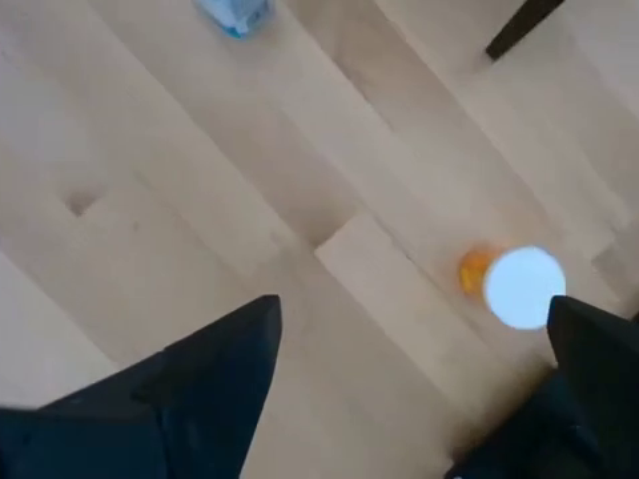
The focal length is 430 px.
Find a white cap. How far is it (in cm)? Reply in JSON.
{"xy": [525, 277], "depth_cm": 23.1}
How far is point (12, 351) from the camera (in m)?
0.27
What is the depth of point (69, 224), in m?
0.27
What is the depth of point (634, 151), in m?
0.30
